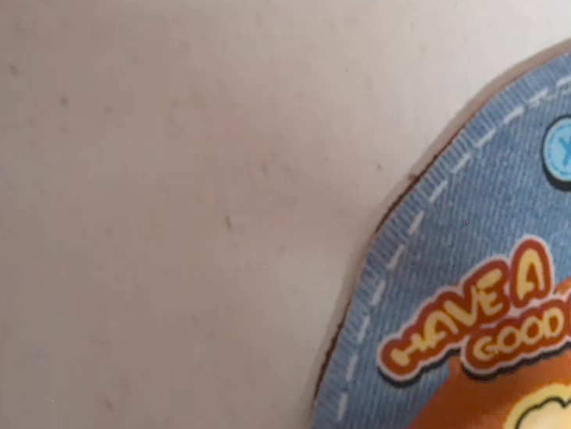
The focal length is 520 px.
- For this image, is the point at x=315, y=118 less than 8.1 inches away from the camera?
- yes
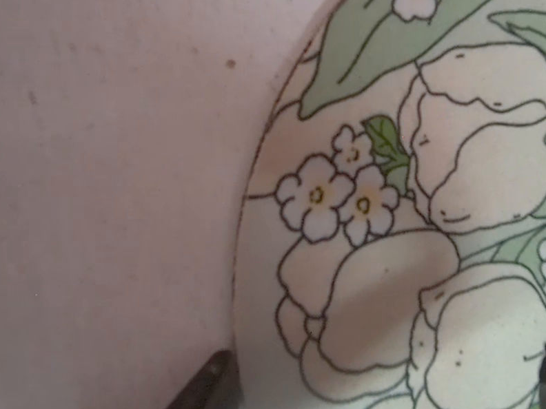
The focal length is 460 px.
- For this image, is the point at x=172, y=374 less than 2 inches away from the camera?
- no
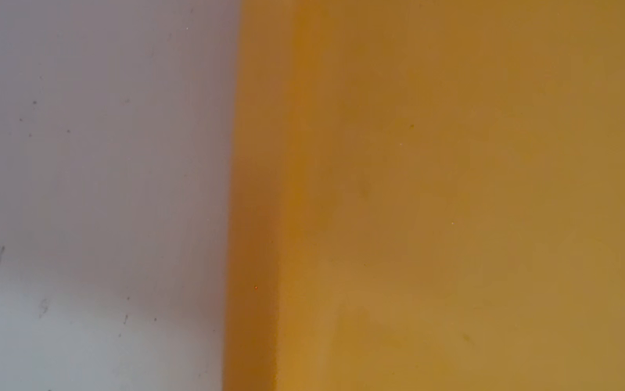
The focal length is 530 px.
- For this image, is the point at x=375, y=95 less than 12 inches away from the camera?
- yes
